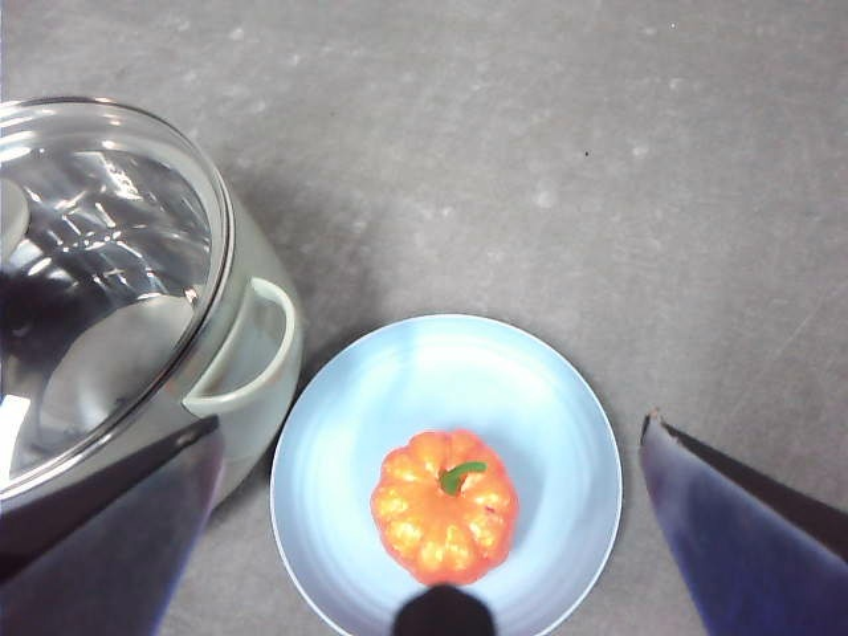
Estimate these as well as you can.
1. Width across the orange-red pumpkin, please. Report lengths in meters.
about 0.071 m
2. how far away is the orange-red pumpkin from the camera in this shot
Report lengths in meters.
about 0.299 m
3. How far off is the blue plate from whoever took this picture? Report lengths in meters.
about 0.380 m
